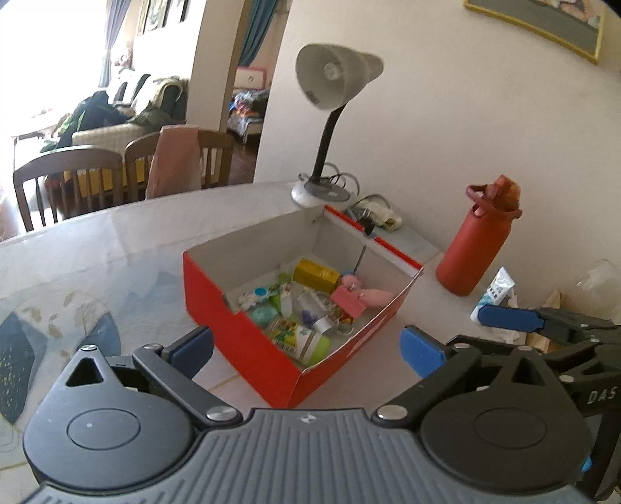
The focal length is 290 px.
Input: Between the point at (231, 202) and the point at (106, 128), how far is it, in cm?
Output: 141.9 centimetres or so.
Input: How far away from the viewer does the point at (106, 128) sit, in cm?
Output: About 134.0 centimetres from the camera.
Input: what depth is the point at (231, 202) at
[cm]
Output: Around 65.3 centimetres.
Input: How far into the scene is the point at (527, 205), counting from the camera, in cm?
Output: Maybe 55.4 centimetres.
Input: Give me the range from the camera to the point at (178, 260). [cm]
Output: Somewhere near 46.3 centimetres.
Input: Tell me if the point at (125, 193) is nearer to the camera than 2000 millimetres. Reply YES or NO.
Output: YES.
